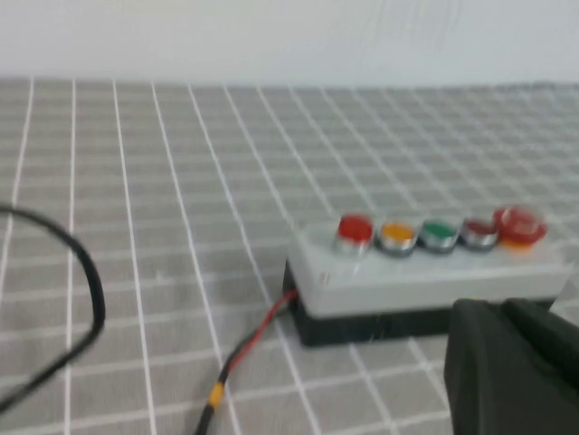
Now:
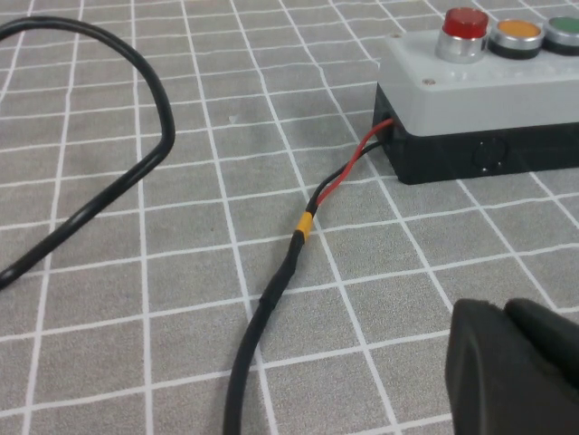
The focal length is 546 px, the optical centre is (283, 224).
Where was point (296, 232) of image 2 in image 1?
[207, 405]
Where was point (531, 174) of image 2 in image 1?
[411, 339]
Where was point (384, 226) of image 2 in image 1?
[285, 393]
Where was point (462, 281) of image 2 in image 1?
out of view
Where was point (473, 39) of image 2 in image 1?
[361, 241]
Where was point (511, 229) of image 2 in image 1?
[389, 398]
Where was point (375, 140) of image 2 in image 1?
[284, 306]
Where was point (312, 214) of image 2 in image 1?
[223, 383]
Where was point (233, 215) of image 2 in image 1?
[153, 379]
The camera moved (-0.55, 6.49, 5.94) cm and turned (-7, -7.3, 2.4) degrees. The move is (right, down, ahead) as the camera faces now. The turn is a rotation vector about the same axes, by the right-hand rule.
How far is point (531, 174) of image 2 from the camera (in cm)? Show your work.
Match in image 1: (411, 339)
Lens distortion: small
Without the rotation = (411, 339) rotated by (7, 7.3, -2.4) degrees = (488, 267)
Disparity in y = 267 − 174 = 93 px
Pixels from centre = 267 − 224 = 43 px
Depth = (focal length × move down − pixels from centre × move ahead) / disparity = (546 × 6.49 − 43 × 5.94) / 93 = (3543.54 − 255.42) / 93 = 3288.12 / 93 = 35.4 cm
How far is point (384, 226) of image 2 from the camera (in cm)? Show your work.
Match in image 1: (285, 393)
Lens distortion: small
Without the rotation = (285, 393) rotated by (7, 7.3, -2.4) degrees = (360, 322)
Disparity in y = 322 − 226 = 96 px
Pixels from centre = 322 − 224 = 98 px
Depth = (focal length × move down − pixels from centre × move ahead) / disparity = (546 × 6.49 − 98 × 5.94) / 96 = (3543.54 − 582.12) / 96 = 2961.42 / 96 = 30.8 cm
